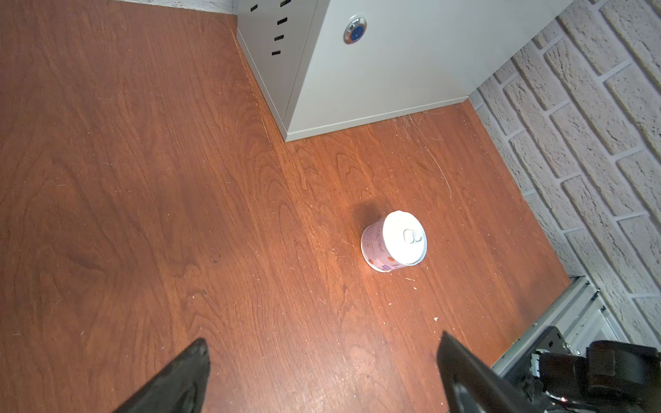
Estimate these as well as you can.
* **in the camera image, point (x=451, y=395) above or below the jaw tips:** below
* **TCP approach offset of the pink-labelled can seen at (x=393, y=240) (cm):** 21.0
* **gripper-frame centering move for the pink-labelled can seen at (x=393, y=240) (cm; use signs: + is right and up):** 9.9, -8.5
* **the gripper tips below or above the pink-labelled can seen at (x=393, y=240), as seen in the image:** below
